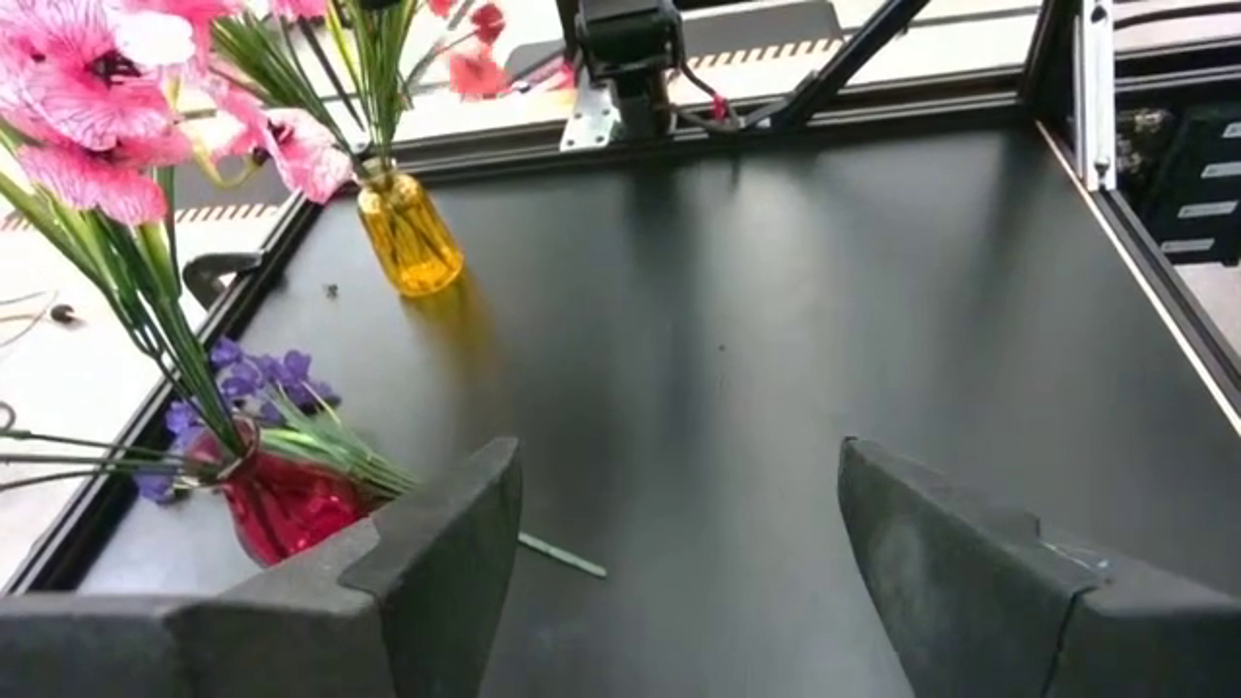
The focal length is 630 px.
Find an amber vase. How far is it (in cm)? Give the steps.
Position in the image: (419, 254)
Edge pixels: (367, 165), (438, 289)
Apparent span = sqrt((438 - 367)^2 + (289 - 165)^2) = 143 px
Real span ≈ 11.4 cm
Distance = focal length * real span / apparent span = 630 * 11.4 / 143 = 50.2 cm
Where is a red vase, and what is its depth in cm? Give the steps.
Position in the image: (295, 501)
Edge pixels: (251, 554), (306, 461)
Apparent span = sqrt((306 - 251)^2 + (554 - 461)^2) = 108 px
Real span ≈ 5.9 cm
Distance = focal length * real span / apparent span = 630 * 5.9 / 108 = 34.4 cm
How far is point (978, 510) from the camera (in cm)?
7.7
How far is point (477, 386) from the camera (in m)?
0.462
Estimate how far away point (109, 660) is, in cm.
3.6
